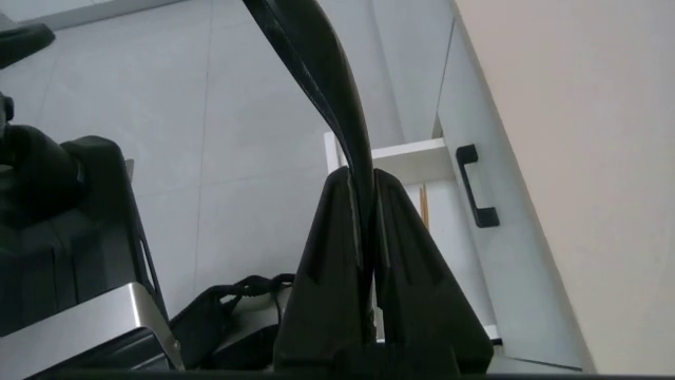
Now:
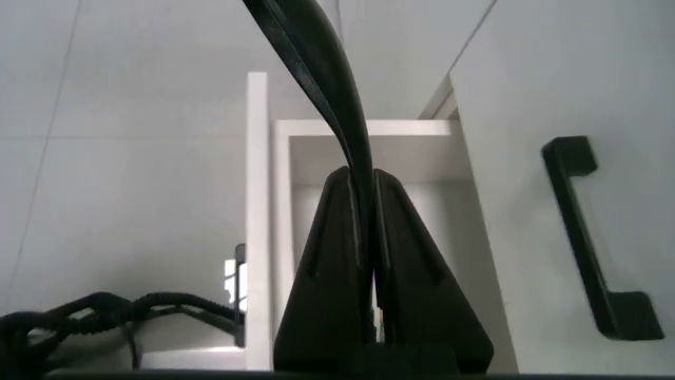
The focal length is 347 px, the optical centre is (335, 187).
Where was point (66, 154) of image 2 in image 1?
[213, 192]
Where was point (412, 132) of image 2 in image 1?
[422, 148]
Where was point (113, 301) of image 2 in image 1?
[259, 279]
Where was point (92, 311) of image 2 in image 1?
[249, 285]
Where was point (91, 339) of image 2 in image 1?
[252, 301]
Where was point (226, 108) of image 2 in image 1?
[311, 142]
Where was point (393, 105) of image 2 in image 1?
[420, 127]
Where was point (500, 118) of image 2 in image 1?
[454, 138]
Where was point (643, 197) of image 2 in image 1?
[487, 173]
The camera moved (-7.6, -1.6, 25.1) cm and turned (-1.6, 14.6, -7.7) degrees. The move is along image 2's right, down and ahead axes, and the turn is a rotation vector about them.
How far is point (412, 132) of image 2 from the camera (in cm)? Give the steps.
Match in image 1: (422, 148)
Lens distortion: small
Without the rotation = (422, 148) rotated by (1.6, -14.6, 7.7) degrees = (337, 145)
Parallax in x = 337 − 412 = -75 px
Pixels from centre = 337 − 335 = 2 px
Depth = (focal length × move right − pixels from centre × move ahead) / parallax = (347 × (-7.6) − 2 × 25.1) / (-75) = (-2637.2 − 50.2) / (-75) = -2687.4 / (-75) = 35.8 cm
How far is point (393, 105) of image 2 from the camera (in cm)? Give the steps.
Match in image 1: (420, 127)
Lens distortion: small
Without the rotation = (420, 127) rotated by (1.6, -14.6, 7.7) degrees = (338, 125)
Parallax in x = 338 − 393 = -55 px
Pixels from centre = 338 − 335 = 3 px
Depth = (focal length × move right − pixels from centre × move ahead) / parallax = (347 × (-7.6) − 3 × 25.1) / (-55) = (-2637.2 − 75.3) / (-55) = -2712.5 / (-55) = 49.3 cm
